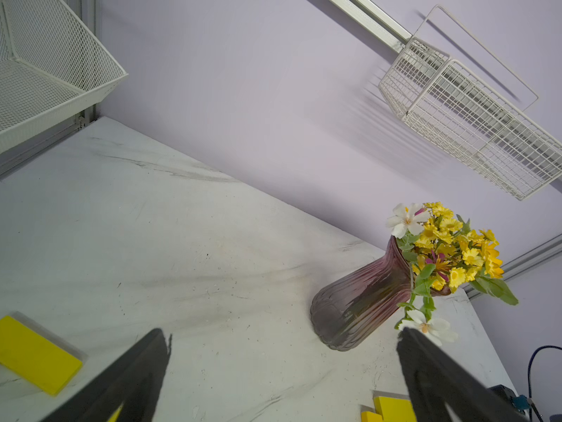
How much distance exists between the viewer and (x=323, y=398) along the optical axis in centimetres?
36.3

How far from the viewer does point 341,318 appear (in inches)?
15.54

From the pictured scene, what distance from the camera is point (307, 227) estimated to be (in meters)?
0.609

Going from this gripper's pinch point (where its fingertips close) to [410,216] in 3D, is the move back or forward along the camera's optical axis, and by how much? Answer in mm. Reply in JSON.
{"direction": "forward", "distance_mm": 169}

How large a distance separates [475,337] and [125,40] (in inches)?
42.30

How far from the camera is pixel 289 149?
0.555 m

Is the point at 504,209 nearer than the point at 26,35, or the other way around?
the point at 26,35

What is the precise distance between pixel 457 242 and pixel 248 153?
1.439 ft

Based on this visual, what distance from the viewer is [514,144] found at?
1.535 ft

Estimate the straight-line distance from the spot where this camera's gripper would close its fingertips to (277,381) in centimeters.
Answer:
31.3

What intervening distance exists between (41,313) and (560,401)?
104.8cm

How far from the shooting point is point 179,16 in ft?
1.381

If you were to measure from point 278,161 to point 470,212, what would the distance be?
0.540 metres

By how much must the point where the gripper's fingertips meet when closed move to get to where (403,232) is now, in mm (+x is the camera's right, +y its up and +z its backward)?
(135, 27, -166)

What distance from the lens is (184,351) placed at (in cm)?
32.0

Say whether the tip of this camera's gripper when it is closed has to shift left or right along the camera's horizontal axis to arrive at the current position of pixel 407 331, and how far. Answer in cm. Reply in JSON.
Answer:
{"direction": "right", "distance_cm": 4.7}

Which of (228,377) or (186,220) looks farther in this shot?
(186,220)

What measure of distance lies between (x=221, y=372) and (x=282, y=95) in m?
0.463

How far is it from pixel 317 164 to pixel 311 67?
0.648 feet

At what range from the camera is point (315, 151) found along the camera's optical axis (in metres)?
0.552

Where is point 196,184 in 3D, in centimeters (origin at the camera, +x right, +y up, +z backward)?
(-18.2, 5.4, -51.9)

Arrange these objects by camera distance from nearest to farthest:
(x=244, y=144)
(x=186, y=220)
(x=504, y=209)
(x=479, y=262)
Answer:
1. (x=479, y=262)
2. (x=186, y=220)
3. (x=244, y=144)
4. (x=504, y=209)

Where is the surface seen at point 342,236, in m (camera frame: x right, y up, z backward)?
(0.171, -0.066, -0.656)

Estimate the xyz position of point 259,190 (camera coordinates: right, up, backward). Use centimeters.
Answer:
(-5.6, 5.0, -61.0)

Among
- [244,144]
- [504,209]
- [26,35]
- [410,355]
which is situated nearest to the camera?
[410,355]

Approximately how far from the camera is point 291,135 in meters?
0.534

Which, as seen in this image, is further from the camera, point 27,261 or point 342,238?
point 342,238
